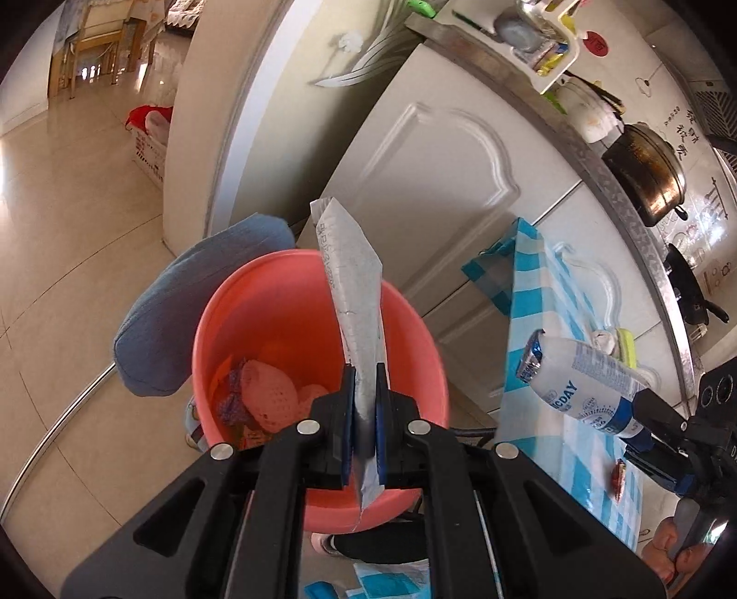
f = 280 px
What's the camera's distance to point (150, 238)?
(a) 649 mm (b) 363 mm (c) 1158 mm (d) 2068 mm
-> (a)
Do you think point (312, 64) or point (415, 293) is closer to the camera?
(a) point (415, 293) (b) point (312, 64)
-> (b)
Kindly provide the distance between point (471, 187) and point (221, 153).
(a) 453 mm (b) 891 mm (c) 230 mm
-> (a)
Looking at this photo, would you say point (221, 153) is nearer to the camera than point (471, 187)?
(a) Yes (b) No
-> (a)
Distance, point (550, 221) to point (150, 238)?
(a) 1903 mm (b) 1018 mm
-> (b)
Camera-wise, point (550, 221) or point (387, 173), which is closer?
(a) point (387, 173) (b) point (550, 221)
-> (b)
